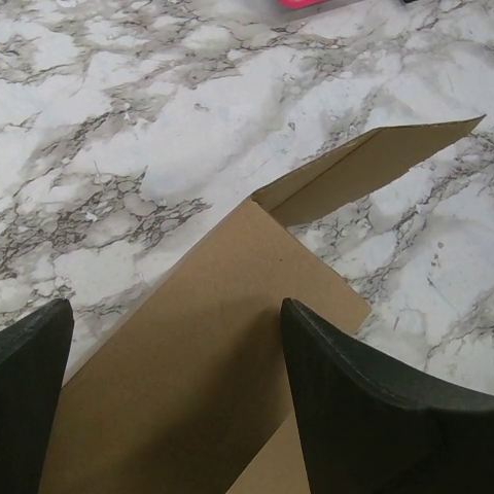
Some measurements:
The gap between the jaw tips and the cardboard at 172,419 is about 3 centimeters.
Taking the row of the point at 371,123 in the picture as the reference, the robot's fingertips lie below it.
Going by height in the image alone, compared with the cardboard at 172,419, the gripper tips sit higher.
